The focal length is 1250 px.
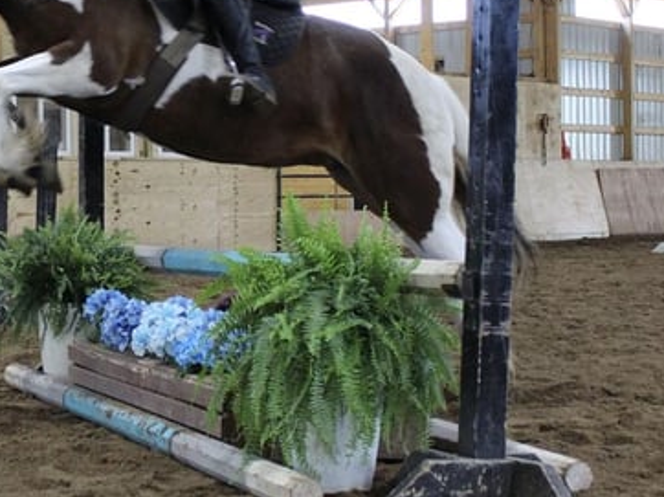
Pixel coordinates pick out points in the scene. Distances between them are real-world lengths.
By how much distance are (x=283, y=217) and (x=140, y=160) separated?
9.81 m

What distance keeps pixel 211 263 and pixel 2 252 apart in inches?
37.2

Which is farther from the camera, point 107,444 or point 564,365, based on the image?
point 564,365

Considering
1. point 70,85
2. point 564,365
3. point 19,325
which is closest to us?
point 70,85

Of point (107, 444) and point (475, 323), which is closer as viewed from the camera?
point (475, 323)

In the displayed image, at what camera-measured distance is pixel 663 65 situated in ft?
70.1

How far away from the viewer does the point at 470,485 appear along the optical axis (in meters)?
3.20

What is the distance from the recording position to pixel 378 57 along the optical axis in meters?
4.44

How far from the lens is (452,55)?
2023 cm

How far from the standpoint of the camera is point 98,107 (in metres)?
3.83

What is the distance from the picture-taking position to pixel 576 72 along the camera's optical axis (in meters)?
19.6

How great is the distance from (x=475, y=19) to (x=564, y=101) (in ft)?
54.1

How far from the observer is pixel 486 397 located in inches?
127

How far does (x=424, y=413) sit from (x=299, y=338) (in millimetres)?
409

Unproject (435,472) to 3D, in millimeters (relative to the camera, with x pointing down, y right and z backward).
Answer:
(544, 248, -3153)

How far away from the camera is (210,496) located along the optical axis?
128 inches

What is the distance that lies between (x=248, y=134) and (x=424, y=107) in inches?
29.6

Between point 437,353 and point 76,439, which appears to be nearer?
point 437,353

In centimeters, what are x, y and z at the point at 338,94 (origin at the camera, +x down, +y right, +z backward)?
(-54, 2, -437)

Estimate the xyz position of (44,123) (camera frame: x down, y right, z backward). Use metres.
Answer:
(-0.40, -0.91, -3.89)

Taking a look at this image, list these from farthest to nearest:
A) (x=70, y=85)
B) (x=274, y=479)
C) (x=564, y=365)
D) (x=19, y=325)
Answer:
(x=564, y=365) → (x=19, y=325) → (x=70, y=85) → (x=274, y=479)

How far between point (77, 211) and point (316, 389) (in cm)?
173

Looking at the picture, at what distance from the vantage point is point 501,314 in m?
3.21
